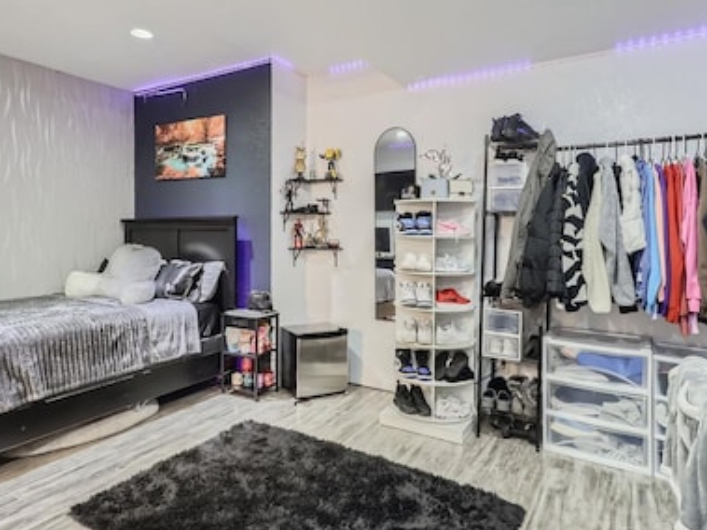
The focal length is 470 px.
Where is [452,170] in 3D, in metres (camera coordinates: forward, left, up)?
(3.58, -0.75, 0.73)

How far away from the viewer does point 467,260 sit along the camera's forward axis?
10.7ft

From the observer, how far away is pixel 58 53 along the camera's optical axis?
3.52 metres

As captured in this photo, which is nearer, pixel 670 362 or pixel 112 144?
pixel 670 362

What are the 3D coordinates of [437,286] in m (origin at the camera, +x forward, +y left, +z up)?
(3.30, -0.58, -0.13)

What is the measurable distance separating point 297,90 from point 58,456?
3.18 metres

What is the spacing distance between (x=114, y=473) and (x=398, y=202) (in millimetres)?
2339

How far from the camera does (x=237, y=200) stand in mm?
4020

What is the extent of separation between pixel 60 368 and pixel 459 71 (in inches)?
129

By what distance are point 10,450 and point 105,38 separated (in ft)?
9.01

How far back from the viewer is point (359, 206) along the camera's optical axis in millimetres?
3977

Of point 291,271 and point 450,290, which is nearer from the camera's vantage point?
point 450,290

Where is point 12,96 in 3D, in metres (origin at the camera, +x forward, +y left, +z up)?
(3.70, 2.81, 1.40)

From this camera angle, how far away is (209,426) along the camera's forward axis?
3178 millimetres

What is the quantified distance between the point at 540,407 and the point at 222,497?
6.28 ft

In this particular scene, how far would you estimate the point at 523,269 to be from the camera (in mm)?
2839

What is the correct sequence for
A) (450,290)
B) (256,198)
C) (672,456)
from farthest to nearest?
(256,198)
(450,290)
(672,456)

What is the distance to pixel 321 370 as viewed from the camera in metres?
3.76

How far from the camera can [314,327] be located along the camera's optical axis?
3.99 metres

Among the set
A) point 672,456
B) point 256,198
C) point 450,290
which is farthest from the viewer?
point 256,198

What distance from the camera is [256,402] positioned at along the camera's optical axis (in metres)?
3.64

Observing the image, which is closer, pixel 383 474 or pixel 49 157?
pixel 383 474

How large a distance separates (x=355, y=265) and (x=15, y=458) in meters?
2.60
